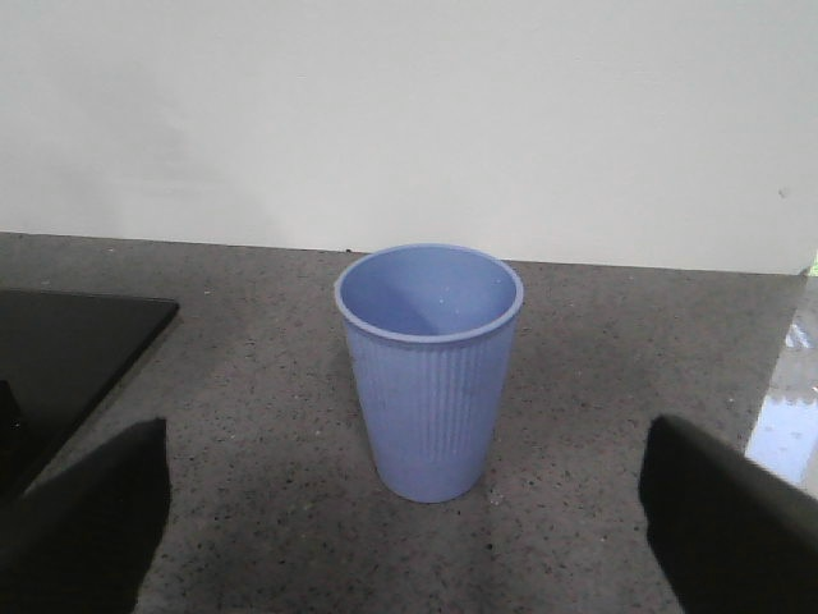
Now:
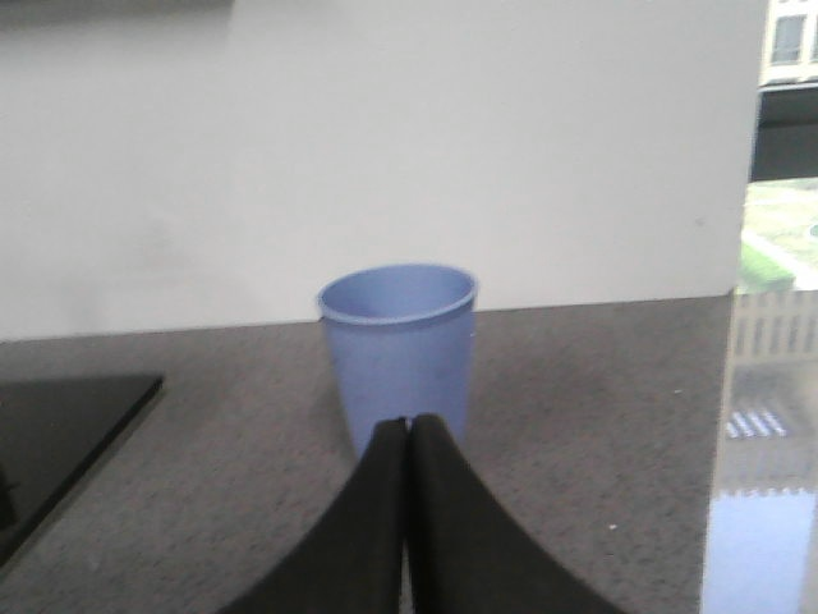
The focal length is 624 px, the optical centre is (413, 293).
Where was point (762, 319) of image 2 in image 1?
out of view
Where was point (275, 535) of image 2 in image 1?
[280, 523]
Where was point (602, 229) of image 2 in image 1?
[675, 190]
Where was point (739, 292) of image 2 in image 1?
[813, 273]
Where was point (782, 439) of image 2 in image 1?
out of view
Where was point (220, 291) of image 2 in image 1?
[245, 207]
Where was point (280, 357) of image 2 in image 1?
[303, 293]
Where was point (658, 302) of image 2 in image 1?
[722, 276]
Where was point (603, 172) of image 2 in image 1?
[690, 125]
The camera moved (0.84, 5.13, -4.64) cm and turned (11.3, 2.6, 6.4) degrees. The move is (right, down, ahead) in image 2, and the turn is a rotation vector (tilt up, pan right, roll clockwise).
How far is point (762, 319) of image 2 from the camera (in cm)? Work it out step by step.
Match in image 1: out of view, so can't triangulate
Estimated depth: about 49.5 cm
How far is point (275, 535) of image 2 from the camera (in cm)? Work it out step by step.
Match in image 1: (280, 523)
Lens distortion: small
With the camera's turn undone = (280, 523) rotated by (-11.3, -2.6, -6.4) degrees = (272, 697)
Parallax in y = 697 - 535 = 162 px
Pixels from centre = 697 - 293 = 404 px
Depth = (focal length * move down - pixels from centre * move ahead) / parallax = (624 * 5.13 - 404 * (-4.64)) / 162 = (3201.12 - (-1874.56)) / 162 = 5075.68 / 162 = 31.3 cm
